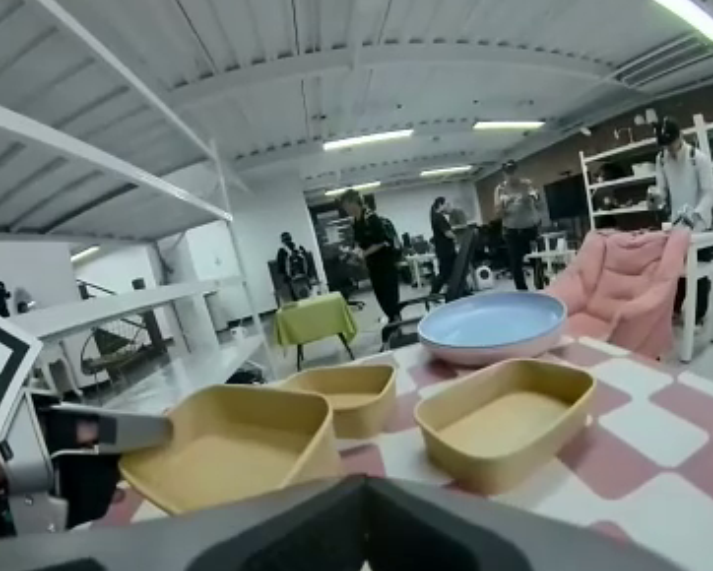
The held container near (223, 453) is at a depth of 0.22 metres.
Of the spot at (457, 390) and the spot at (296, 209), the more remote from the camera is the spot at (296, 209).
A straight line from the spot at (296, 325) to the held container near (223, 453) would be 2.45 metres long.
Relative to the camera, the spot at (485, 310) sits at a depth of 0.58 metres.
